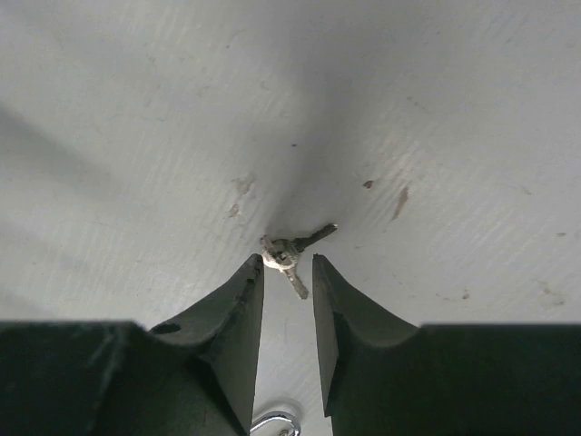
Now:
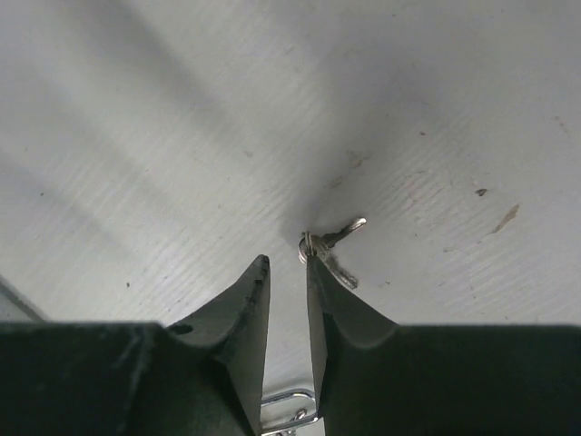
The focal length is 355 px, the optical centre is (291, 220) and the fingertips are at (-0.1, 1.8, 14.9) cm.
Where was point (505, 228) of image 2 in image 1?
[402, 212]
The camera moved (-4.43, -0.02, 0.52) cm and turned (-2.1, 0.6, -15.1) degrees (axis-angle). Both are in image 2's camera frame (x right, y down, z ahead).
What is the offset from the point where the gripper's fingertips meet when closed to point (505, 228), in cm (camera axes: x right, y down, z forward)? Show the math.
Same point in image 1: (402, 212)
Lens distortion: small
Without the rotation = (402, 212) rotated by (2.1, -0.6, 15.1) degrees = (398, 228)
Disparity in x = 398 - 505 = -107 px
Pixels from centre = 398 - 291 = 107 px
Depth = (focal length · move right - pixels from centre · move ahead) / disparity = (355 · (-4.43) - 107 · 0.52) / (-107) = (-1572.65 - 55.64) / (-107) = -1628.29 / (-107) = 15.2 cm
Right of the camera = (x - centre x) · depth / focal length = (505 - 291) · 15.2 / 355 = 9.2 cm
Down from the camera = (y - centre y) · depth / focal length = (228 - 220) · 15.2 / 355 = 0.3 cm
Offset = (right, down, depth) - fingertips = (9.2, 0.3, 15.2) - (-0.1, 1.8, 14.9) = (9.3, -1.5, 0.3) cm
Between the fingers? no
